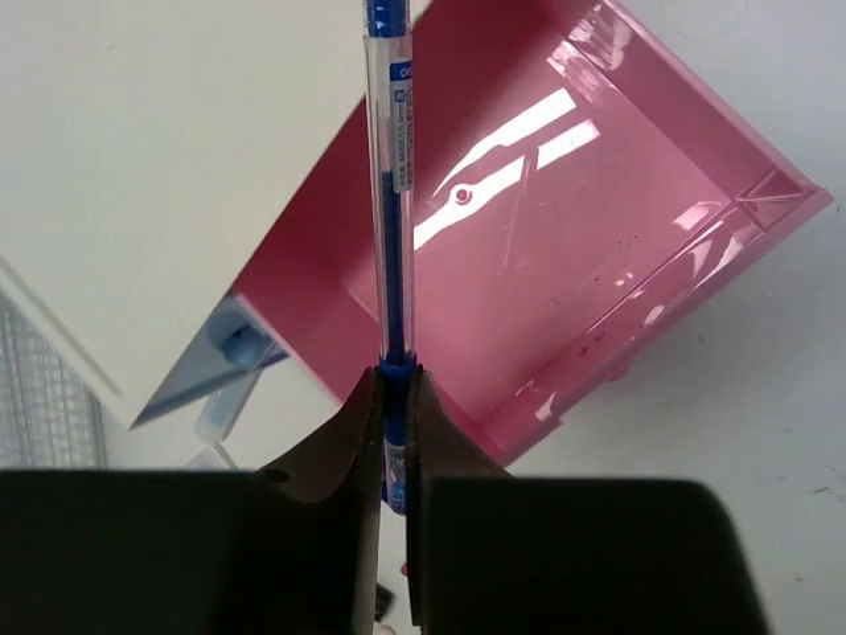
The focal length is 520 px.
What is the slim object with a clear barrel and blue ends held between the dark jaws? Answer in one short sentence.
It is a pen.
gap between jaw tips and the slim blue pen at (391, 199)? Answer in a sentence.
The separation between the fingertips and the slim blue pen at (391, 199) measures 57 mm.
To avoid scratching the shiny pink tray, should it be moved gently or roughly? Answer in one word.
Gently
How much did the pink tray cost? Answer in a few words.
Can't tell from the photo.
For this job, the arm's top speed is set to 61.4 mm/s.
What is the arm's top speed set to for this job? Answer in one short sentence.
The arm's top speed is set to 61.4 mm/s.
